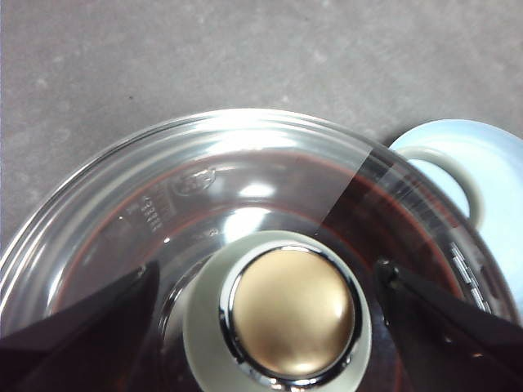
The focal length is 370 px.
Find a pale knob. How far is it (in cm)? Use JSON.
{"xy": [292, 306], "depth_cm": 12.1}
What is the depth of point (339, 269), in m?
0.131
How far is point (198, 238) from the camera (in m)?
0.246
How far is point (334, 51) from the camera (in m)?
0.435
